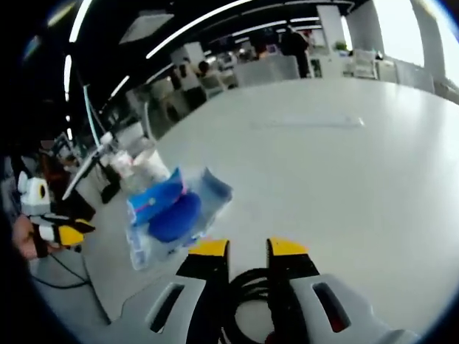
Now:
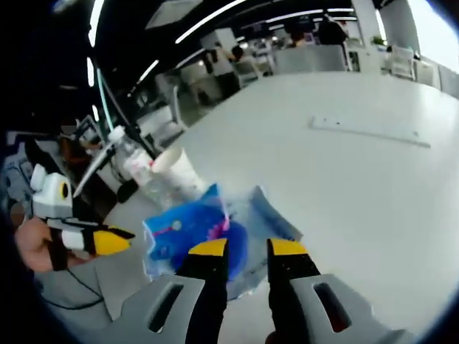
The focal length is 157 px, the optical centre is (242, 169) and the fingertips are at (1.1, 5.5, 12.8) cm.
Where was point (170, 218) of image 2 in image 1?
[147, 196]
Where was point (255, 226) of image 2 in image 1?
[205, 193]
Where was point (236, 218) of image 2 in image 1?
[193, 190]
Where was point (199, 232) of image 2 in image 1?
[167, 201]
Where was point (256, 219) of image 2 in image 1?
[205, 189]
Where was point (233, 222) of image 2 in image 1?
[191, 193]
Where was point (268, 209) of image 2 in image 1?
[214, 180]
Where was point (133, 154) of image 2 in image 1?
[118, 154]
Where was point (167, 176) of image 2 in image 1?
[145, 167]
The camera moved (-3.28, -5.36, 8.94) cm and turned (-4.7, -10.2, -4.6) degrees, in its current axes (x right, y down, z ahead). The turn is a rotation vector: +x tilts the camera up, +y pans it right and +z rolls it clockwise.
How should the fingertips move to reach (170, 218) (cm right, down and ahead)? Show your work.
Match in image 1: (147, 196)
Lens distortion: significant, but it mostly cancels in the depth
Corrected for the turn = (147, 196) rotated by (4.7, 10.2, 4.6) degrees = (181, 175)
Shift in y = 175 - 218 = -43 px
Pixels from centre = 175 - 169 = 6 px
Depth = (focal length * move down - pixels from centre * move ahead) / shift = (157 * (-5.36) - 6 * 8.94) / (-43) = (-841.52 - 53.64) / (-43) = -895.16 / (-43) = 20.8 cm
Right of the camera: about -10.6 cm
Down from the camera: about 7.2 cm
Offset = (right, down, depth) - fingertips = (-10.6, 7.2, 20.8) - (1.1, 5.5, 12.8) = (-11.7, 1.7, 8.0) cm
Between the fingers? no
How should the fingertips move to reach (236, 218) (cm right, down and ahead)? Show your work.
Match in image 1: (193, 190)
Lens distortion: small
Corrected for the turn = (193, 190) rotated by (4.7, 10.2, 4.6) degrees = (222, 174)
Shift in y = 174 - 218 = -44 px
Pixels from centre = 174 - 169 = 5 px
Depth = (focal length * move down - pixels from centre * move ahead) / shift = (157 * (-5.36) - 5 * 8.94) / (-44) = (-841.52 - 44.7) / (-44) = -886.22 / (-44) = 20.1 cm
Right of the camera: about -0.8 cm
Down from the camera: about 6.5 cm
Offset = (right, down, depth) - fingertips = (-0.8, 6.5, 20.1) - (1.1, 5.5, 12.8) = (-1.9, 1.0, 7.3) cm
Between the fingers? no
